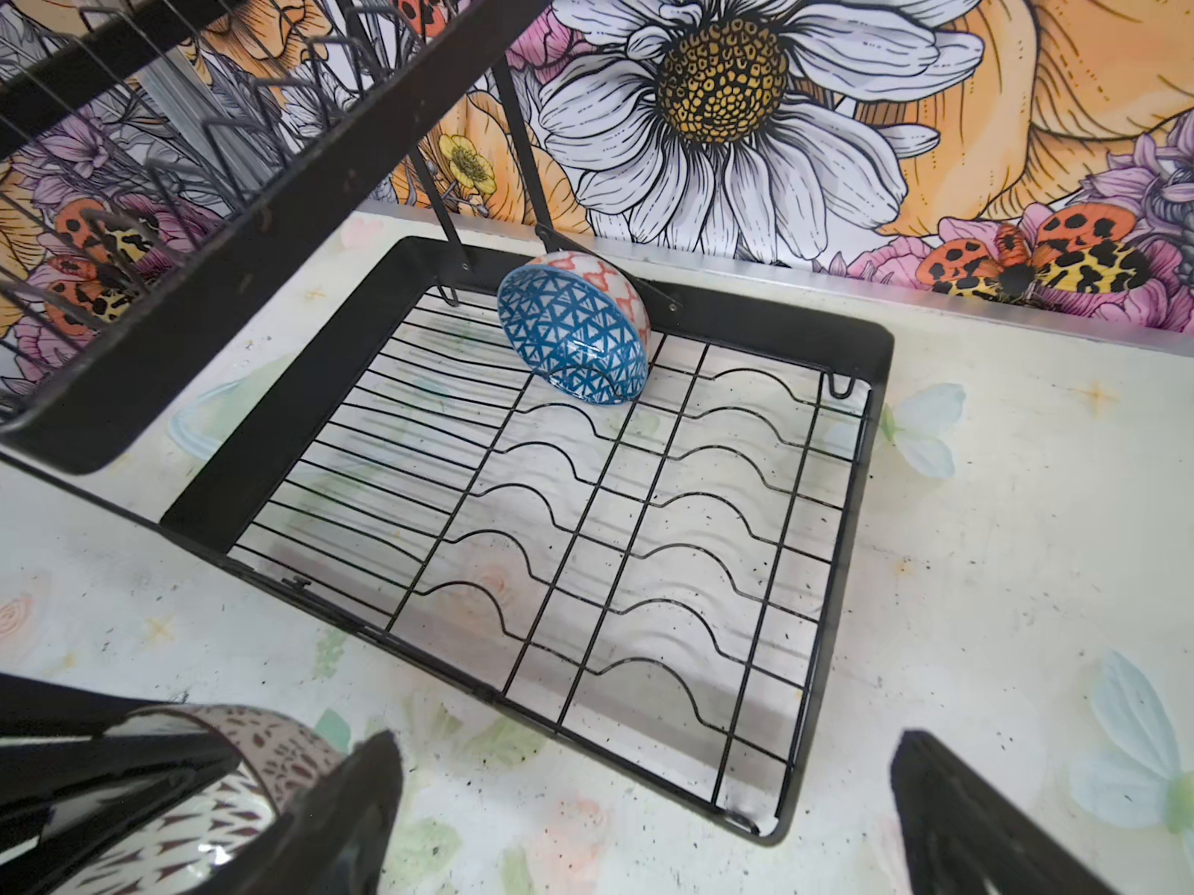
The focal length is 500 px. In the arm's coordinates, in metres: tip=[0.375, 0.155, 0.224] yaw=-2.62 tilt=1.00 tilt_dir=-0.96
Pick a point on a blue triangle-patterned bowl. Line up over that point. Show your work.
Blue triangle-patterned bowl: at (570, 306)
Going straight down, the gripper lands at: (695, 778)
Error right in the picture ≈ -0.079 m
Error up in the picture ≈ 0.297 m
Picture right, in the arm's axes = (cos(yaw), sin(yaw)) = (cos(-2.62), sin(-2.62)) = (-0.867, -0.498)
Picture up, in the arm's axes = (-sin(yaw), cos(yaw)) = (0.498, -0.867)
Move = error right × picture right + error up × picture up = -0.079 × (-0.867, -0.498) + 0.297 × (0.498, -0.867) = (0.216, -0.218) m
Goal = tip + move = (0.375, 0.155) + (0.216, -0.218) = (0.591, -0.063) m
Length of the move = √(0.216² + (-0.218)²) = 0.307 m
Lined up to begin with (within 0.02 m)? 0.307 ≥ 0.02, so no
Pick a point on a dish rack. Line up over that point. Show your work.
Dish rack: at (600, 561)
Going straight down, the gripper lands at: (695, 778)
Error right in the picture ≈ -0.056 m
Error up in the picture ≈ 0.117 m
Picture right, in the arm's axes = (cos(yaw), sin(yaw)) = (cos(-2.62), sin(-2.62)) = (-0.867, -0.498)
Picture up, in the arm's axes = (-sin(yaw), cos(yaw)) = (0.498, -0.867)
Move = error right × picture right + error up × picture up = -0.056 × (-0.867, -0.498) + 0.117 × (0.498, -0.867) = (0.107, -0.074) m
Goal = tip + move = (0.375, 0.155) + (0.107, -0.074) = (0.482, 0.081) m
Length of the move = √(0.107² + (-0.074)²) = 0.130 m
Lined up to begin with (within 0.02 m)? 0.130 ≥ 0.02, so no
